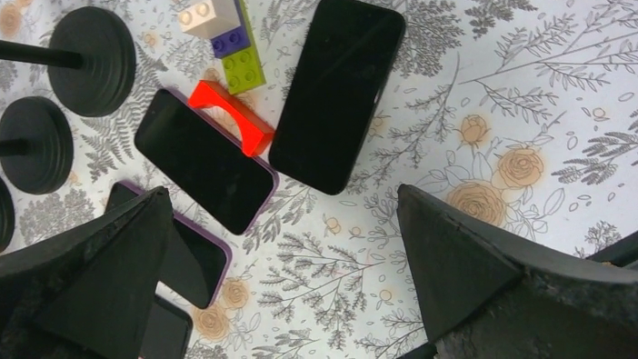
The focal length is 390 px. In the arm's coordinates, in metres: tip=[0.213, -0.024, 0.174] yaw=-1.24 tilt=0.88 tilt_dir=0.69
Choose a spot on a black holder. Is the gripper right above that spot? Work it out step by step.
Black holder: pixel (88, 58)
Spot straight below the gripper: (372, 153)
Error right in the image ≈ -0.277 m
Error up in the image ≈ 0.088 m
Image right, in the arm's axes = (cos(yaw), sin(yaw)) = (cos(-1.24), sin(-1.24)) = (0.325, -0.946)
Image up, in the arm's axes = (-sin(yaw), cos(yaw)) = (0.946, 0.325)
Move = error right × image right + error up × image up = -0.277 × (0.325, -0.946) + 0.088 × (0.946, 0.325) = (-0.007, 0.291) m
Goal = tip + move = (0.213, -0.024) + (-0.007, 0.291) = (0.206, 0.267) m
Length of the move = √((-0.007)² + 0.291²) = 0.291 m
Lined up (within 0.02 m)? 0.291 ≥ 0.02, so no
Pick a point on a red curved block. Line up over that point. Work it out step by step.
Red curved block: pixel (209, 95)
Spot straight below the gripper: (372, 153)
Error right in the image ≈ -0.131 m
Error up in the image ≈ 0.047 m
Image right, in the arm's axes = (cos(yaw), sin(yaw)) = (cos(-1.24), sin(-1.24)) = (0.325, -0.946)
Image up, in the arm's axes = (-sin(yaw), cos(yaw)) = (0.946, 0.325)
Move = error right × image right + error up × image up = -0.131 × (0.325, -0.946) + 0.047 × (0.946, 0.325) = (0.002, 0.139) m
Goal = tip + move = (0.213, -0.024) + (0.002, 0.139) = (0.215, 0.115) m
Length of the move = √(0.002² + 0.139²) = 0.139 m
Lined up already (within 0.02 m)? 0.139 ≥ 0.02, so no
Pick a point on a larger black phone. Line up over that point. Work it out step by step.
Larger black phone: pixel (195, 264)
Spot straight below the gripper: (372, 153)
Error right in the image ≈ -0.161 m
Error up in the image ≈ -0.109 m
Image right, in the arm's axes = (cos(yaw), sin(yaw)) = (cos(-1.24), sin(-1.24)) = (0.325, -0.946)
Image up, in the arm's axes = (-sin(yaw), cos(yaw)) = (0.946, 0.325)
Move = error right × image right + error up × image up = -0.161 × (0.325, -0.946) + (-0.109) × (0.946, 0.325) = (-0.155, 0.117) m
Goal = tip + move = (0.213, -0.024) + (-0.155, 0.117) = (0.058, 0.093) m
Length of the move = √((-0.155)² + 0.117²) = 0.194 m
Lined up already (within 0.02 m)? 0.194 ≥ 0.02, so no
